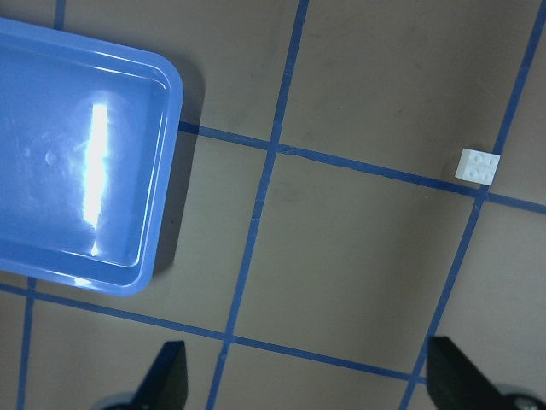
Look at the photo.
The depth of the spot at <427, 269> is 464 millimeters.
The spot at <345, 44> sits 409 millimeters from the camera.
From the viewpoint of this photo, the spot at <83, 357> is 504 millimeters away.
As far as I can tell, the spot at <78, 293> is 483 millimeters from the camera.
